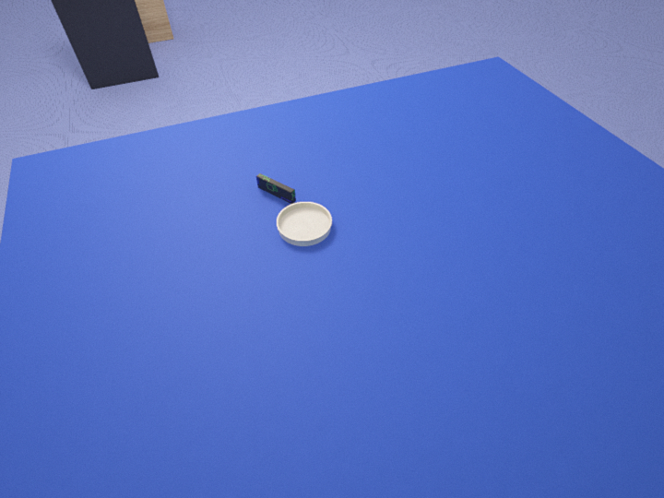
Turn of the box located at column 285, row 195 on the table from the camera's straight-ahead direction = 55°
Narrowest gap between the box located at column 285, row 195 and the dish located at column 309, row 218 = 0.012 metres
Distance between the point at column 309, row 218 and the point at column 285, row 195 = 0.061 metres
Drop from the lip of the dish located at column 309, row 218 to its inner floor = 0.010 metres
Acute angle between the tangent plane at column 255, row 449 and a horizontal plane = 0°
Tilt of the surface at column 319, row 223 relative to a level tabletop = 0°
